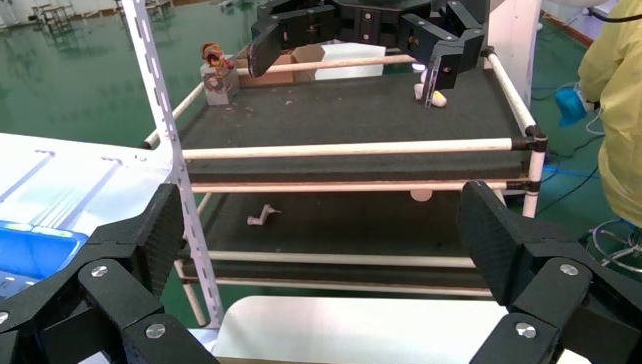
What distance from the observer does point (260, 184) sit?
4.107ft

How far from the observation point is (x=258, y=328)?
0.797 m

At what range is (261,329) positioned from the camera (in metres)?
0.797

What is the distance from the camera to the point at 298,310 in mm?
827

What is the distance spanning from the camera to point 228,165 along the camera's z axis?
4.169 feet

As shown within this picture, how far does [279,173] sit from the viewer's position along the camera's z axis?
4.048 feet
